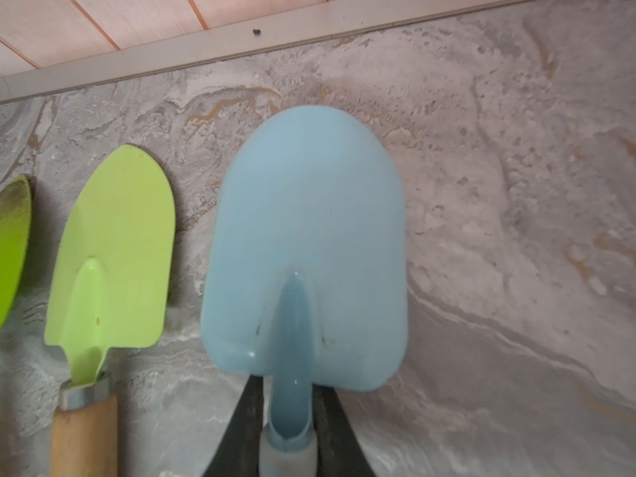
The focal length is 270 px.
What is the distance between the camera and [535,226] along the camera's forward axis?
0.336ft

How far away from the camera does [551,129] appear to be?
0.346 feet

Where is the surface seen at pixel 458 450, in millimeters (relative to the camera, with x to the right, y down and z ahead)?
(47, 67, 97)

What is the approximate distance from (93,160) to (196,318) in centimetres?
10.3

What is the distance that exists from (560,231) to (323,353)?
0.298 ft

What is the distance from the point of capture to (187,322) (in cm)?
11.5

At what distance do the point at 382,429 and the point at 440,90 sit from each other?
0.406 feet

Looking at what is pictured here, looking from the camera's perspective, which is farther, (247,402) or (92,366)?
(92,366)

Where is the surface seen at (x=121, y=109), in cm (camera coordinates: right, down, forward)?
(-10.8, -6.6, 13.6)

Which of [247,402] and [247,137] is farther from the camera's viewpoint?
[247,137]

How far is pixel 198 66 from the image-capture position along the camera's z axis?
133 millimetres

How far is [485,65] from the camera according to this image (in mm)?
112

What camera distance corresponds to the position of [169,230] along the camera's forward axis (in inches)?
4.47

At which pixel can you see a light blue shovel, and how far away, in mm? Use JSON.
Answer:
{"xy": [309, 247], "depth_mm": 91}

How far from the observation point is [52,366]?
0.122 metres

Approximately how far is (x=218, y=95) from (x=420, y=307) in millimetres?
128

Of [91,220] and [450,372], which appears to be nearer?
[450,372]

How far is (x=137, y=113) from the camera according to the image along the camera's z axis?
13.4 cm
